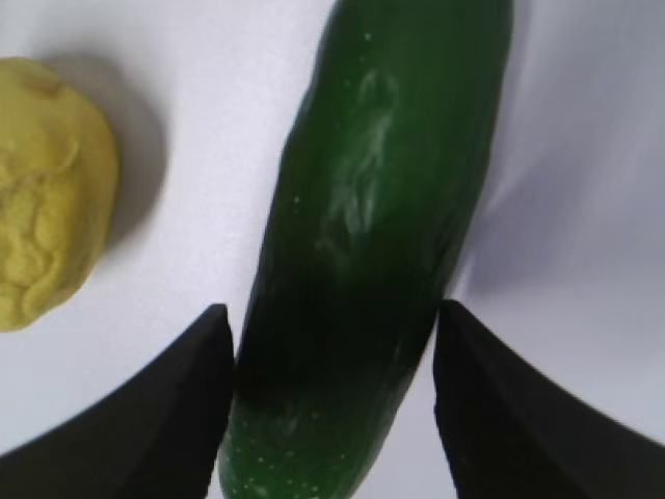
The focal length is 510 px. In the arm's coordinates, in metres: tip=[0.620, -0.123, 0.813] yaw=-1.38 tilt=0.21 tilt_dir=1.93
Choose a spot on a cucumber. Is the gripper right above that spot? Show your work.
Cucumber: pixel (384, 228)
Going straight down, the gripper lands at: (329, 337)
Error right in the picture: about 0.012 m
Error up in the picture: about 0.035 m
Picture right, in the arm's axes = (cos(yaw), sin(yaw)) = (cos(-1.38), sin(-1.38)) = (0.190, -0.982)
Picture up, in the arm's axes = (-sin(yaw), cos(yaw)) = (0.982, 0.190)
Move = error right * picture right + error up * picture up = 0.012 * (0.190, -0.982) + 0.035 * (0.982, 0.190) = (0.037, -0.005) m
New position = tip + move = (0.620, -0.123) + (0.037, -0.005) = (0.657, -0.128) m
Distance to move = sqrt(0.037^2 + (-0.005)^2) = 0.037 m
Lined up (within 0.02 m)? 0.037 >= 0.02, so no
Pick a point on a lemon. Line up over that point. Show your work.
Lemon: pixel (42, 197)
Going straight down, the gripper lands at: (329, 337)
Error right in the picture: about -0.063 m
Error up in the picture: about 0.034 m
Picture right, in the arm's axes = (cos(yaw), sin(yaw)) = (cos(-1.38), sin(-1.38)) = (0.190, -0.982)
Picture up, in the arm's axes = (-sin(yaw), cos(yaw)) = (0.982, 0.190)
Move = error right * picture right + error up * picture up = -0.063 * (0.190, -0.982) + 0.034 * (0.982, 0.190) = (0.021, 0.068) m
New position = tip + move = (0.620, -0.123) + (0.021, 0.068) = (0.641, -0.055) m
Distance to move = sqrt(0.021^2 + 0.068^2) = 0.071 m
Lined up before the move (within 0.02 m)? 0.071 >= 0.02, so no
